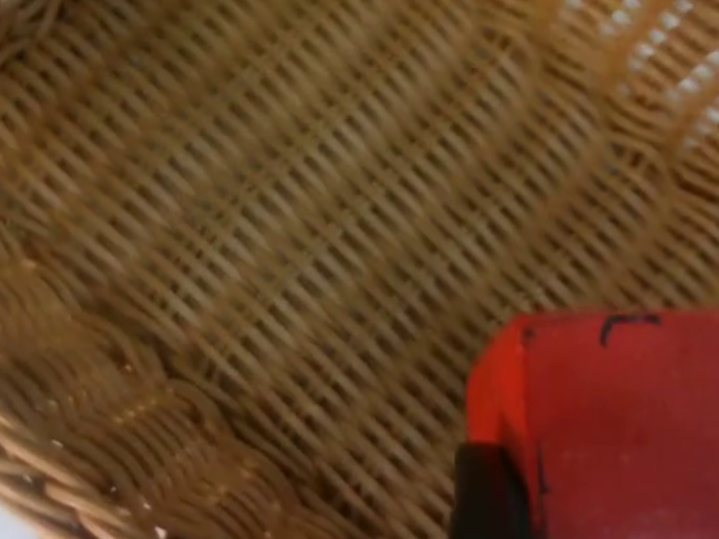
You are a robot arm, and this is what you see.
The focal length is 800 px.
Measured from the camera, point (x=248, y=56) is 22.5cm away.
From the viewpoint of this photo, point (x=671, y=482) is 10.0cm away.
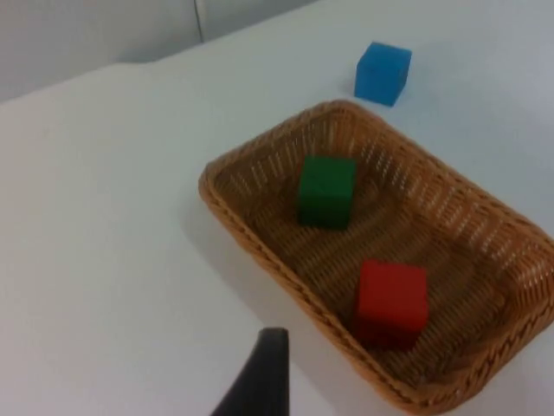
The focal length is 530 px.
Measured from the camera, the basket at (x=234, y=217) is 45.5cm away.
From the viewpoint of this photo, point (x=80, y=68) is 69.8cm away.
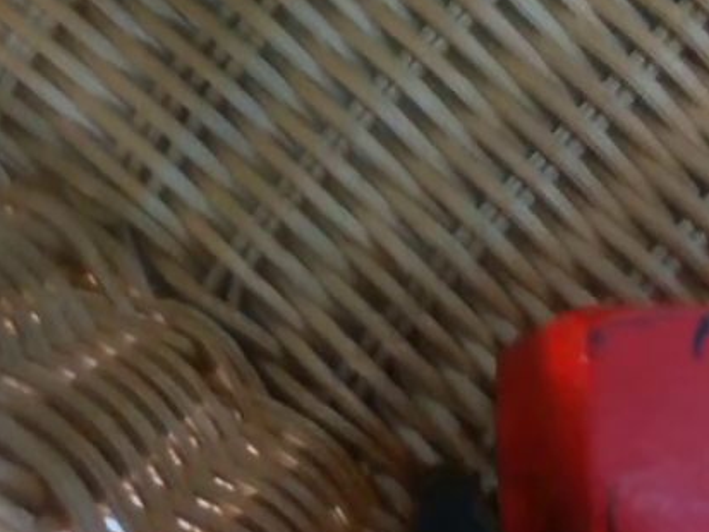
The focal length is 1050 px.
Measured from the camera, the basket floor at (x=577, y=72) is 16.2cm away.
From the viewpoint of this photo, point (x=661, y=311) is 10.8cm away.
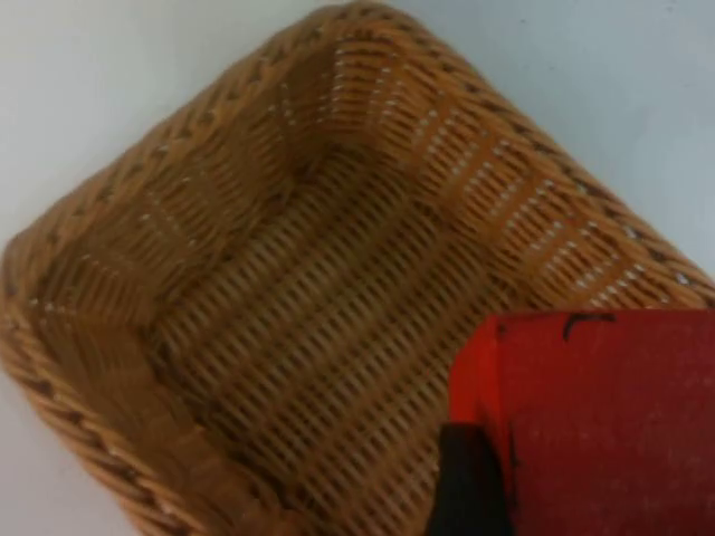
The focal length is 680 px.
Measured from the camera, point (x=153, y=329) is 27.9cm away.
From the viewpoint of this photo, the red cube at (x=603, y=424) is 10.1cm away.
